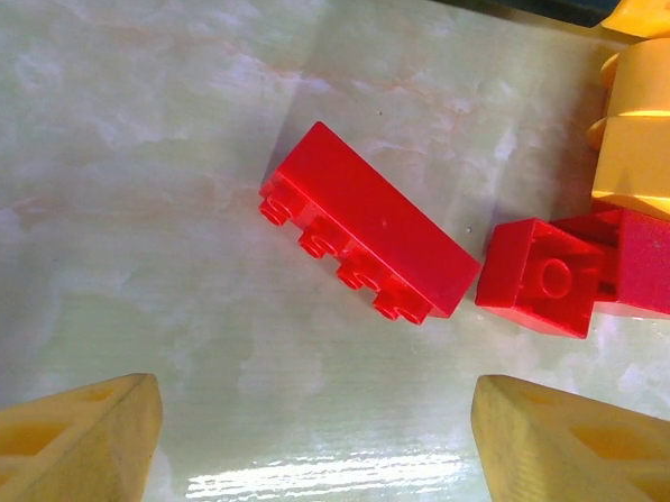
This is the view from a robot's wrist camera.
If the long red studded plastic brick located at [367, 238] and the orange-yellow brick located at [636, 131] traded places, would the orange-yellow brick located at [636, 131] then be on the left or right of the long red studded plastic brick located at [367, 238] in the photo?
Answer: left
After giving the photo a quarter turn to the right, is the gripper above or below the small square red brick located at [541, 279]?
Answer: above
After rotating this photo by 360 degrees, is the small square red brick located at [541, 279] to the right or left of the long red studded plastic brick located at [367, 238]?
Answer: right
